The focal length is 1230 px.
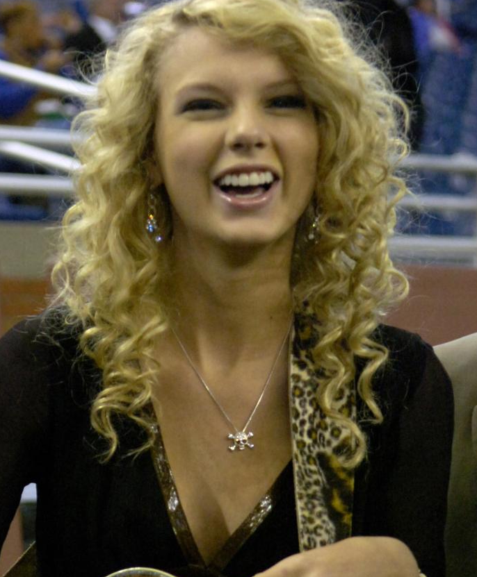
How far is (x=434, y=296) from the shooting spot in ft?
9.05

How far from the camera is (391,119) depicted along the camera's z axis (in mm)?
1861

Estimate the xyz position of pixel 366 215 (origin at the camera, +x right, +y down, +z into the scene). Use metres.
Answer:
(0.19, -0.11, 1.78)

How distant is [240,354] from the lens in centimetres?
175

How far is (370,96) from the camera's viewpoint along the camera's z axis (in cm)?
183

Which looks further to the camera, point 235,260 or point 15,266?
point 15,266

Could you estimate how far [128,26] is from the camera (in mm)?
1914

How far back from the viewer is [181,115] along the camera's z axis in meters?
1.67

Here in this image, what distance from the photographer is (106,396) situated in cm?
165

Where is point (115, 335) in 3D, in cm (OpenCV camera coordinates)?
(-17, 6, 169)

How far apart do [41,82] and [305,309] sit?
3109 millimetres

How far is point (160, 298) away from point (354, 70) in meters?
0.43

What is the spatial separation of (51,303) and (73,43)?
13.8 feet

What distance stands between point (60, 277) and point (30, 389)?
25 cm

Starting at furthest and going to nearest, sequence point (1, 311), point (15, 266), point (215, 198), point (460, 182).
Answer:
point (460, 182)
point (15, 266)
point (1, 311)
point (215, 198)

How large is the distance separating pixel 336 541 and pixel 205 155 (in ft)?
1.76

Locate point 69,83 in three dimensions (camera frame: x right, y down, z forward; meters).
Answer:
(-0.62, -0.76, 4.56)

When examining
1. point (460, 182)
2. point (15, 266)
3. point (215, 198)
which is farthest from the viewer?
point (460, 182)

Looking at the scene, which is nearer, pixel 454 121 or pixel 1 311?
pixel 1 311

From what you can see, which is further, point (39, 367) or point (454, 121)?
point (454, 121)

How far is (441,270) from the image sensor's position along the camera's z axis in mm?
2789

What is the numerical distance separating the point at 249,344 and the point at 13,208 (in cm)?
338

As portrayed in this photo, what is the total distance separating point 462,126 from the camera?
9.44m
